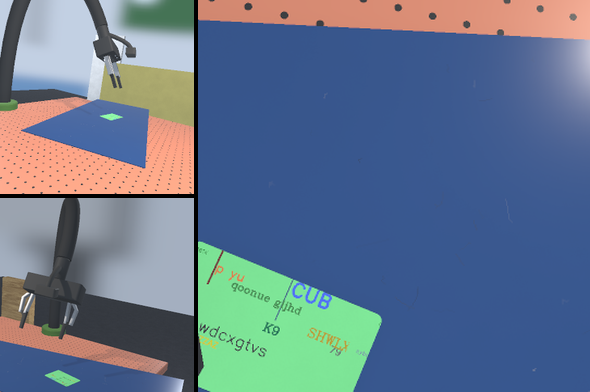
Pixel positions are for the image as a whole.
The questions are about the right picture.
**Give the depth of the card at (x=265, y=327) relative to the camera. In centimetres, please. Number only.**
22.0

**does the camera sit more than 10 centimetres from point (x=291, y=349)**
Yes.

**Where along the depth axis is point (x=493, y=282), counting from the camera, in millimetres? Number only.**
226

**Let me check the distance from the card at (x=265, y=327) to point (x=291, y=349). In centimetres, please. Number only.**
1.4

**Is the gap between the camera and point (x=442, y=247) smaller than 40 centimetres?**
Yes.

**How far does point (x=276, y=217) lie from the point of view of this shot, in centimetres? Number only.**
22.5

